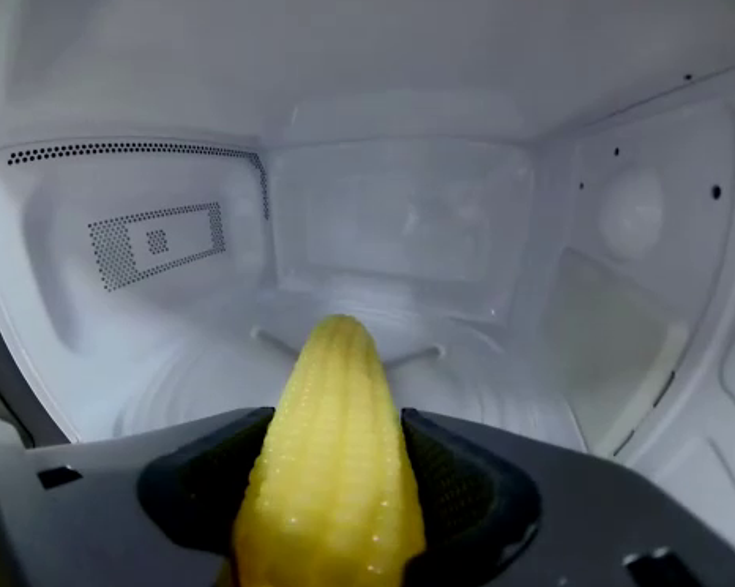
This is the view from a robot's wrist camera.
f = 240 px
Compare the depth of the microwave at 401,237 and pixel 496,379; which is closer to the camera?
pixel 496,379
